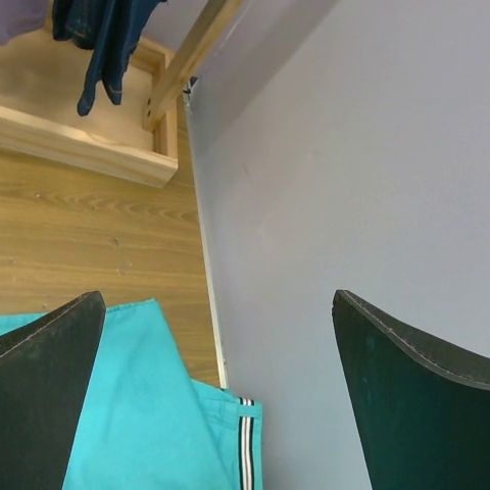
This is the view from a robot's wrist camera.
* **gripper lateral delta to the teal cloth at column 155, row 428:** left: 7.3 cm
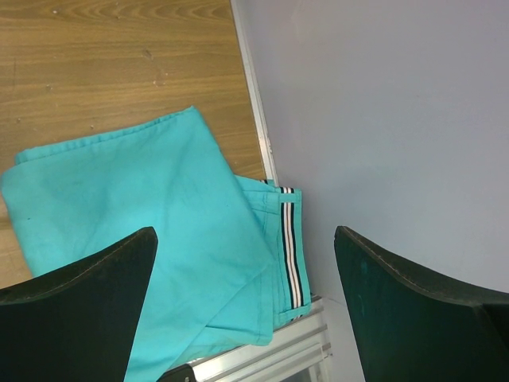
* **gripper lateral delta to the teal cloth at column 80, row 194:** left: 17.4 cm
